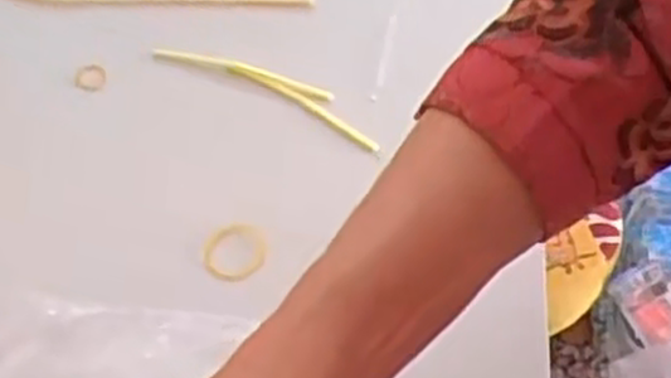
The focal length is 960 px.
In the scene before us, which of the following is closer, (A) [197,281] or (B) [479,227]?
(B) [479,227]

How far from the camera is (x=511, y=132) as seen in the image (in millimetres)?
316

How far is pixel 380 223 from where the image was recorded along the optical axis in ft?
0.951

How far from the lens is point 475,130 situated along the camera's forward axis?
31.7 cm

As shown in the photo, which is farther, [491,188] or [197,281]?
[197,281]

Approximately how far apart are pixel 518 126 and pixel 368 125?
27.0cm

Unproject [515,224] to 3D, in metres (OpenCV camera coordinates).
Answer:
(0.063, 0.013, 0.333)

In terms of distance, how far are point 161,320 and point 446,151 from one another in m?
0.167

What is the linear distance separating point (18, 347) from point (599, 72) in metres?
0.247

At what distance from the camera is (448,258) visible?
30.5cm

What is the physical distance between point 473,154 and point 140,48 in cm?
38.8

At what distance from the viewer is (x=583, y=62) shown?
328 millimetres

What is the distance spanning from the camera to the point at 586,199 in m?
0.350

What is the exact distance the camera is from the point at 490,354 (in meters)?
0.464

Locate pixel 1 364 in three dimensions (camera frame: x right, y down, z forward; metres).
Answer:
(-0.132, 0.070, 0.395)

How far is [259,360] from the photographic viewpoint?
0.863 feet

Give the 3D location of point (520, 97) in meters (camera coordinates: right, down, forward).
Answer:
(0.063, -0.031, 0.323)

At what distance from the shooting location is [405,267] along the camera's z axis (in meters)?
0.290

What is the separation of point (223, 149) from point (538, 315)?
0.233m

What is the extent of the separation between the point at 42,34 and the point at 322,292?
469 millimetres
